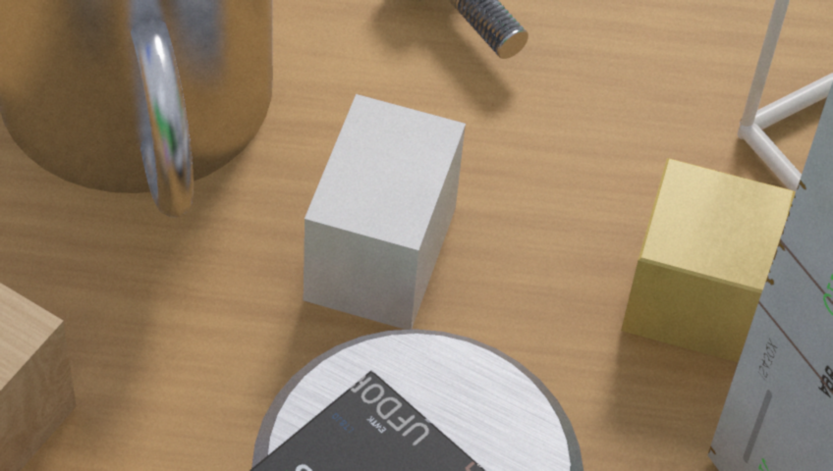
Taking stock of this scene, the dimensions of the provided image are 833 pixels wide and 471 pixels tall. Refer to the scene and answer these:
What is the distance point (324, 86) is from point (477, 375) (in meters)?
0.136

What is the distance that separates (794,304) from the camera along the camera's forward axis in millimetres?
507

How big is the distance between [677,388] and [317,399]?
110mm

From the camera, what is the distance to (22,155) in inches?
24.97

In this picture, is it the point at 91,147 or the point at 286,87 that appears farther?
the point at 286,87

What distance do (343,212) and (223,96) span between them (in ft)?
0.189

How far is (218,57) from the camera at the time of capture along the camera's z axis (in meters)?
0.594

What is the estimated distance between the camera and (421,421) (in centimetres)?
39.2

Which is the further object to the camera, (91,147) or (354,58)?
(354,58)

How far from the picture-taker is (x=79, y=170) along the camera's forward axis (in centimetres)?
62.3

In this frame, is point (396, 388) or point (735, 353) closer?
point (396, 388)

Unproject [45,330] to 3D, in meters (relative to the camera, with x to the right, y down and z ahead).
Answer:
(-0.095, 0.024, 0.548)

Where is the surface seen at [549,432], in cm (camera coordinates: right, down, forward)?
(3.4, 5.1, 54.8)

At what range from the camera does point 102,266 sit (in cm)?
61.3

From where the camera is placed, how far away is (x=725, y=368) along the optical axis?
604 millimetres

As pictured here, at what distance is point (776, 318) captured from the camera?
0.518 m

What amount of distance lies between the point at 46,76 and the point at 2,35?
0.056 feet
